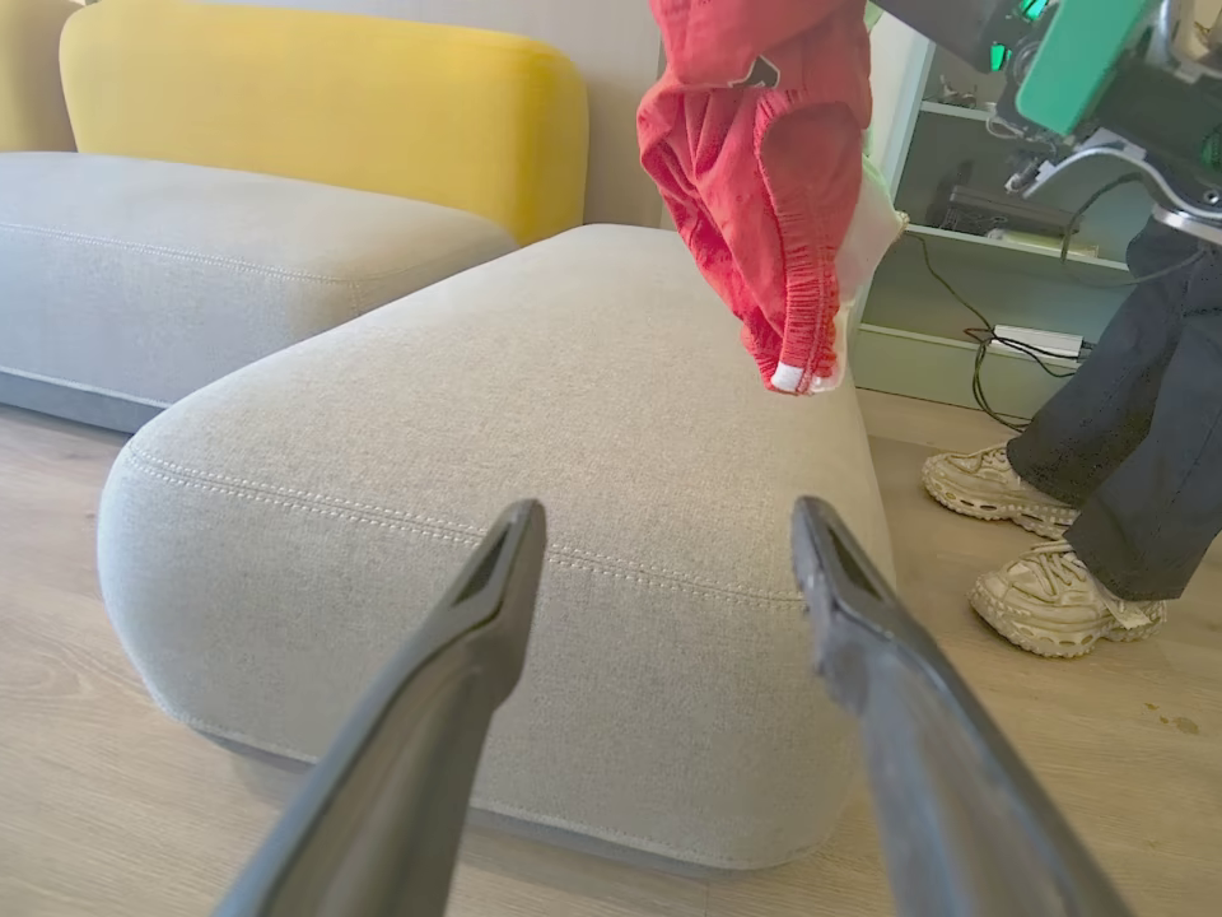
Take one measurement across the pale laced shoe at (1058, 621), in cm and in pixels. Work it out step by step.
True span: about 13.2 cm
Endpoints: (1039, 654), (1089, 571)
Span in pixels = sqrt((1089 - 1039)^2 + (654 - 571)^2) = 97 px
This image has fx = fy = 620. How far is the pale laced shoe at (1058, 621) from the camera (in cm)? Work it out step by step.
Depth = focal length * true span / span in pixels = 620 * 13.2 / 97 = 84.4 cm
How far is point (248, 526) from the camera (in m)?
0.389
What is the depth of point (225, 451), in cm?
40.8
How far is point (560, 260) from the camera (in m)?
0.884
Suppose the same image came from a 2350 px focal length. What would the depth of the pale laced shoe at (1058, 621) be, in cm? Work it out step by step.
Depth = focal length * true span / span in pixels = 2350 * 13.2 / 97 = 319.8 cm
